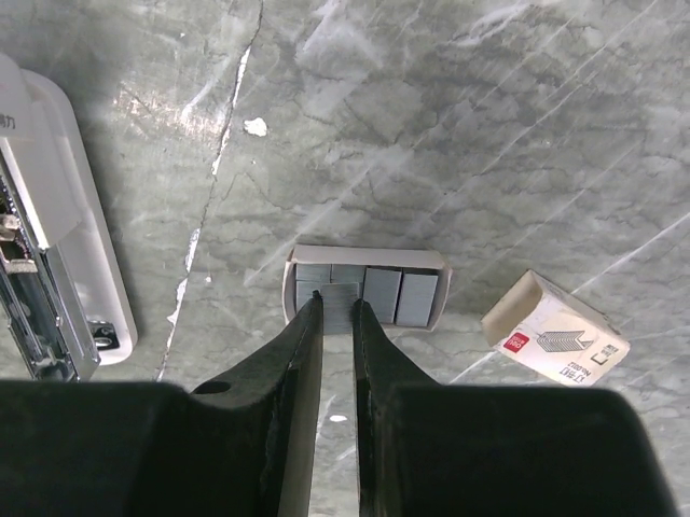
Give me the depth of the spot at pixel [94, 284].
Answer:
6 inches or so.
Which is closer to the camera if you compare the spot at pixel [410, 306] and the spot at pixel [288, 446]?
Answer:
the spot at pixel [288, 446]
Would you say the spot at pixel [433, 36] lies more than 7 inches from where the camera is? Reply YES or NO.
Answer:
NO
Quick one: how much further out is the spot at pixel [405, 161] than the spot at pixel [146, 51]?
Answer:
The gap is 1 inch.
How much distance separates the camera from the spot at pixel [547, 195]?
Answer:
6 inches from the camera.
